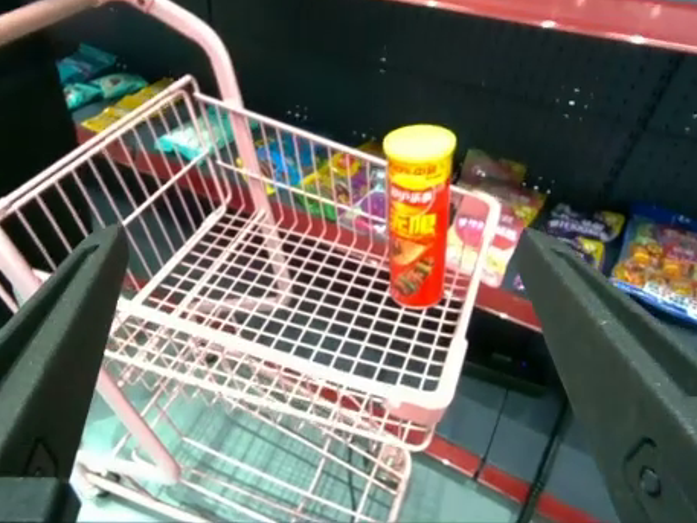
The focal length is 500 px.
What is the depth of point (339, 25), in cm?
94.3
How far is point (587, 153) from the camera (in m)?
0.860
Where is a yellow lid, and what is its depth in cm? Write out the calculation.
Pixel: (418, 142)
Opposite edges: (383, 144), (455, 144)
Span in pixels = 455 - 383 = 72 px
Real span ≈ 7.0 cm
Depth = focal length · real span / span in pixels = 500 · 7.0 / 72 = 48.6 cm
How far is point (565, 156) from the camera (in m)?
0.882
